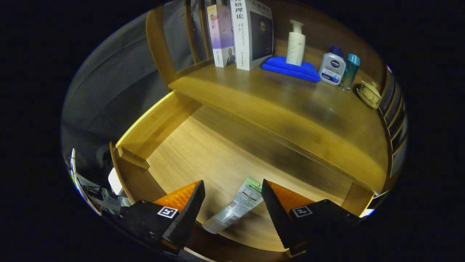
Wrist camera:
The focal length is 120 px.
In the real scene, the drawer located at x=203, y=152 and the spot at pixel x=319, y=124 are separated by 22.6 centimetres, point to point.
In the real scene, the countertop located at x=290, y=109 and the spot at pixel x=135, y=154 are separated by 34.5 centimetres, point to point.
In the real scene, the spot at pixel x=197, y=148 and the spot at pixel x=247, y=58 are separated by 25.1 centimetres, point to point.
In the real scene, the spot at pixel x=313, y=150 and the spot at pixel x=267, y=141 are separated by 13.8 centimetres, point to point.
